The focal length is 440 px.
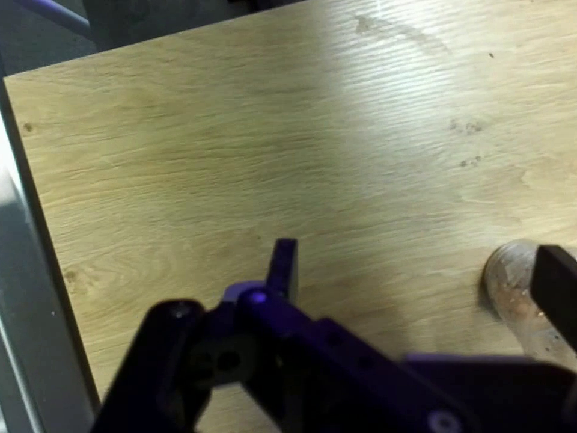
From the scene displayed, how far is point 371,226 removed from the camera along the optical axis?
34.3 centimetres

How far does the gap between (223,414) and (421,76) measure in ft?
1.038

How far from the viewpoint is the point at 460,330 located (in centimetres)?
34.5

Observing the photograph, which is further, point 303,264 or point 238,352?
point 303,264

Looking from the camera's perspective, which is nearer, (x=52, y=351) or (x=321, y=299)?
(x=321, y=299)

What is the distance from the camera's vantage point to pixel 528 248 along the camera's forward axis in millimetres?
310

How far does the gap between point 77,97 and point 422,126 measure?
268mm

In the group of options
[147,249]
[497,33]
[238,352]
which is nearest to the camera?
[238,352]

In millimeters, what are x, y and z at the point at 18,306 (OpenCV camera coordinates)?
(-225, 76, 390)

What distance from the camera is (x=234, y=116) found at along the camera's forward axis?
1.132 ft

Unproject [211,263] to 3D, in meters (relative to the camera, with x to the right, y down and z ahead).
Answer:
(-0.061, 0.038, 0.361)

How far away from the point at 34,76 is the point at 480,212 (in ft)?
1.184

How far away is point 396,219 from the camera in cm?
34.0

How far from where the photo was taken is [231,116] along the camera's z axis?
0.345 metres

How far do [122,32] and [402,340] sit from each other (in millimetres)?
411

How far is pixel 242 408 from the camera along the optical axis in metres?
0.372

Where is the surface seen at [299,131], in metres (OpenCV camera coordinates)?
(0.009, -0.066, 0.341)

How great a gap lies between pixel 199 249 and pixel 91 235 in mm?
88

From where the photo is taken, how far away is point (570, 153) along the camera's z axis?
320 mm

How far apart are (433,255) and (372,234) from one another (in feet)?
0.167

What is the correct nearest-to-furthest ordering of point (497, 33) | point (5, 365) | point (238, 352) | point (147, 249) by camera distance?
point (238, 352) < point (497, 33) < point (147, 249) < point (5, 365)

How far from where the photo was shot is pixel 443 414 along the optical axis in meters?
0.068

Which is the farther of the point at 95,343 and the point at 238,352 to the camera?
the point at 95,343
